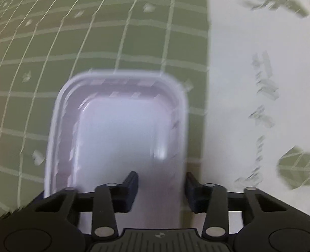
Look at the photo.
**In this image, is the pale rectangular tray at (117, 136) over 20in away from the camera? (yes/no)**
No

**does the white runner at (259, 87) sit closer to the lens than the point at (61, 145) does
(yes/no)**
No

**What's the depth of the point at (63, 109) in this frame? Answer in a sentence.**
From the viewpoint of this photo, the point at (63, 109) is 15.7cm away.

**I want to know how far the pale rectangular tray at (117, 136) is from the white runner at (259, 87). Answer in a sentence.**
A straight line from the pale rectangular tray at (117, 136) to the white runner at (259, 87) would be 16.3cm long.

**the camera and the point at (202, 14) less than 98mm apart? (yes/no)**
No

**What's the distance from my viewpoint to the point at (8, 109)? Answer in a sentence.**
The estimated depth of the point at (8, 109) from the camera is 18.8cm.

